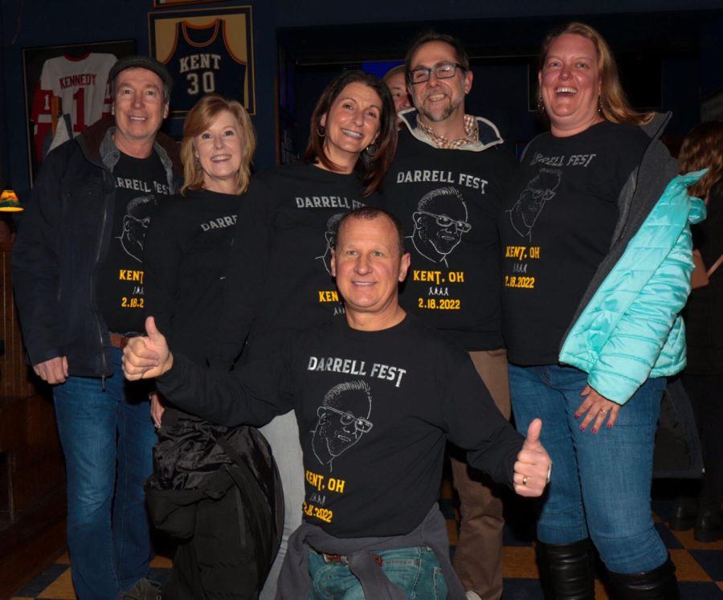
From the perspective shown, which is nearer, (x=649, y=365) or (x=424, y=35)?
(x=649, y=365)

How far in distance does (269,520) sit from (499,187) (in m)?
1.31

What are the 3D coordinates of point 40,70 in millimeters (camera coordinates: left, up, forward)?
(2710, 1940, 6340)

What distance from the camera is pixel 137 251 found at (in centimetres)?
267

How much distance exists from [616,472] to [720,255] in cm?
180

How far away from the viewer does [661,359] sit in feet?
7.01

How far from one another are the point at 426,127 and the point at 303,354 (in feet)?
3.21

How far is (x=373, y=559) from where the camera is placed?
1923 millimetres

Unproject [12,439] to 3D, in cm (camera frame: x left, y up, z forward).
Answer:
(156, -63, 336)

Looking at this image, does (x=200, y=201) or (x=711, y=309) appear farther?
(x=711, y=309)

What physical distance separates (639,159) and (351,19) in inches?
172

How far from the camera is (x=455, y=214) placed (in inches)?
98.1

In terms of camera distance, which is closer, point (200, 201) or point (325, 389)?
point (325, 389)

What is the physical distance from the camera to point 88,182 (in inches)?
103

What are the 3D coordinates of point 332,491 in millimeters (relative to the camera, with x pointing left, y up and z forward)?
(76, -512, 2002)

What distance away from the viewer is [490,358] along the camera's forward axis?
2557 millimetres

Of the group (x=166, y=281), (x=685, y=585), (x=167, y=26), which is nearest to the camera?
(x=166, y=281)

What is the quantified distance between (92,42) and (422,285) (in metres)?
4.93

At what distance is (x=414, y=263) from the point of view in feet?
8.25

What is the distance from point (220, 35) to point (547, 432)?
4.88 m

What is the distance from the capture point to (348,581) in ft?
6.41

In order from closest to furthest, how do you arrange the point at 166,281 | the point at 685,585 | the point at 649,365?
the point at 649,365 < the point at 166,281 < the point at 685,585

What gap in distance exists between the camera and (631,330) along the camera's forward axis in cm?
204
